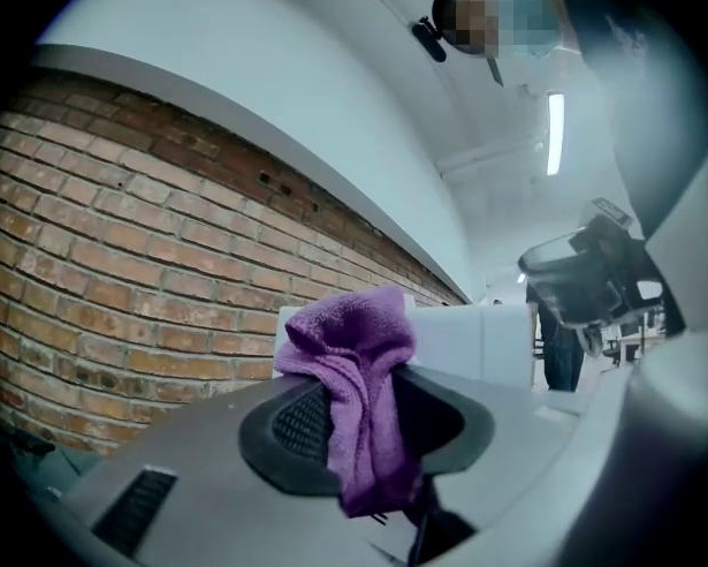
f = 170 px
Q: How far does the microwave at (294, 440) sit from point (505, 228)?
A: microwave not visible
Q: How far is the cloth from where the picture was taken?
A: approx. 7.8 cm
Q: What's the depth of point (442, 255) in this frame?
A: approx. 125.3 cm
